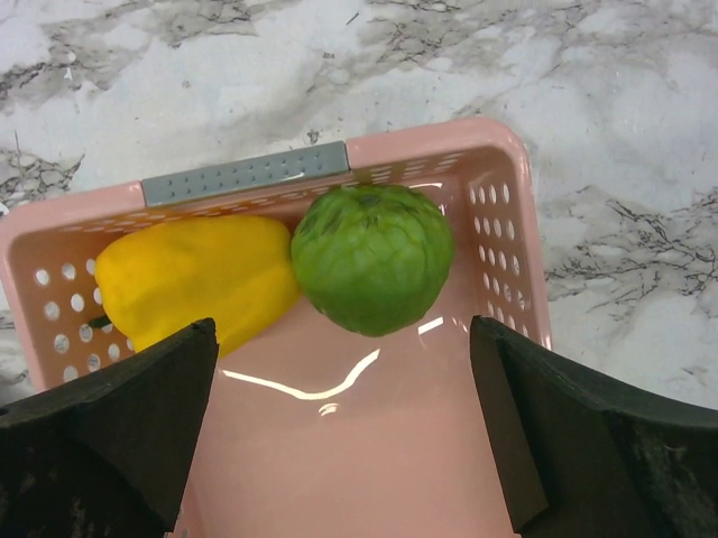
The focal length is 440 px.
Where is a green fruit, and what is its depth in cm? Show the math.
Pixel: (373, 258)
Edges: (306, 211), (436, 295)
Size in the image = √((436 - 306)² + (295 - 211)²) = 155 px
Actual size ≈ 6.9 cm
Depth = focal length · actual size / size in the image = 440 · 6.9 / 155 = 19.6 cm
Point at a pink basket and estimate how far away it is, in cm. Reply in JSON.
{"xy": [511, 213], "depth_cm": 17.5}
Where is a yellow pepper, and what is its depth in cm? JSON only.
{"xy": [191, 275], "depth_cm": 19.0}
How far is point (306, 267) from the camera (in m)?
0.19
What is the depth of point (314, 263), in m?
0.19
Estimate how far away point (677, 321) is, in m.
0.26
